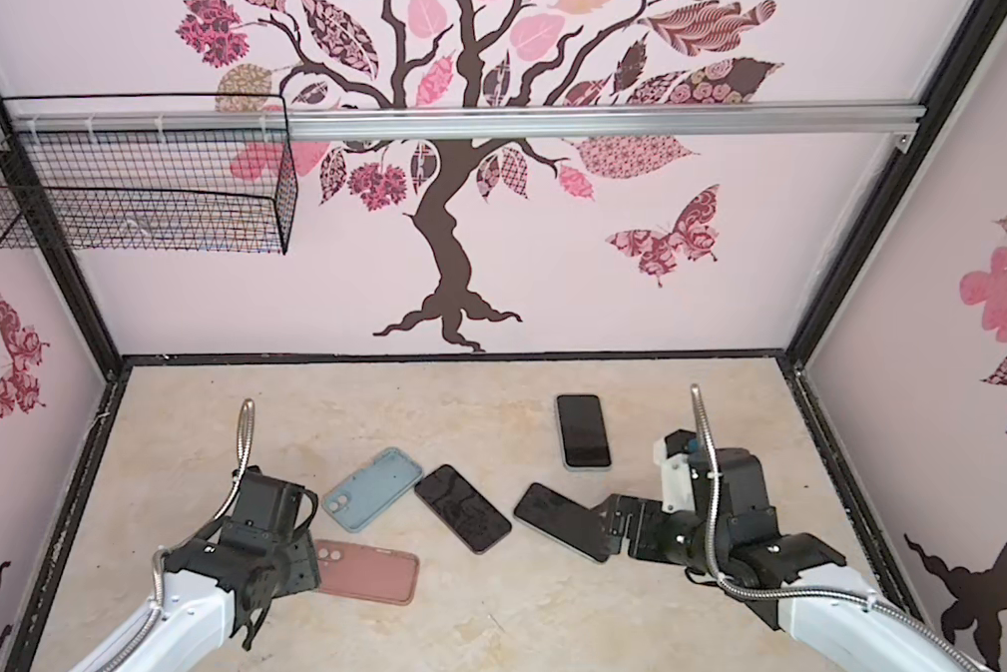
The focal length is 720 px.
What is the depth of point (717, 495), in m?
0.667
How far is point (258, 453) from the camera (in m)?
1.108
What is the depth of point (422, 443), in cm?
112.0
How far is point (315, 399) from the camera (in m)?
1.186
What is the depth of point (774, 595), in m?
0.602
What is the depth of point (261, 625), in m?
0.755
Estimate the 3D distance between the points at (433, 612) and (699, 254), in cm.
70.4
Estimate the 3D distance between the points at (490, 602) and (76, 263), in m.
0.797
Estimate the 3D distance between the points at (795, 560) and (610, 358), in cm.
65.3
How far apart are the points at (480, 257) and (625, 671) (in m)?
0.648
